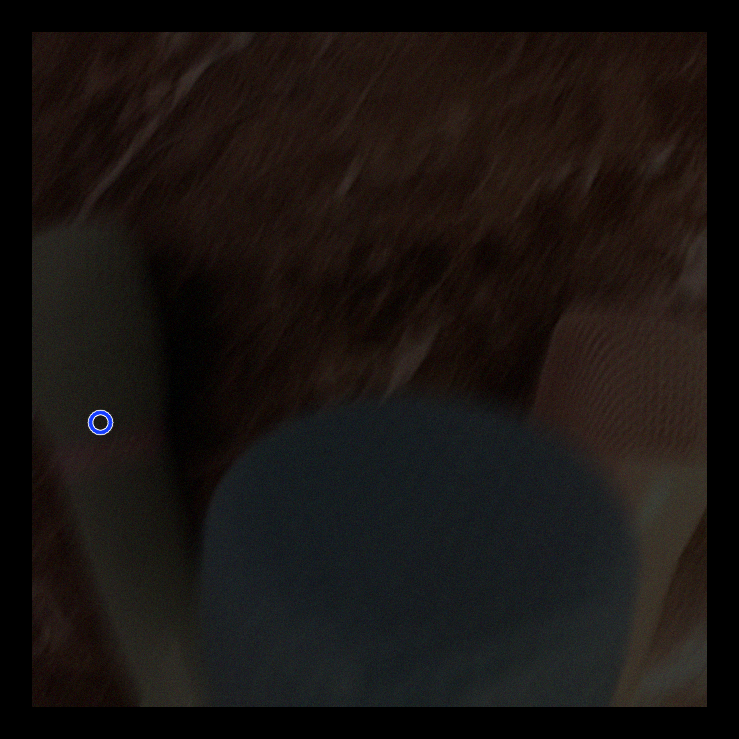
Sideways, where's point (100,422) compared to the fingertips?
Left by 78 millimeters
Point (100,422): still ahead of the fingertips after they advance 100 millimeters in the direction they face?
No
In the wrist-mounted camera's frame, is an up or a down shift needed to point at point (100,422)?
Up
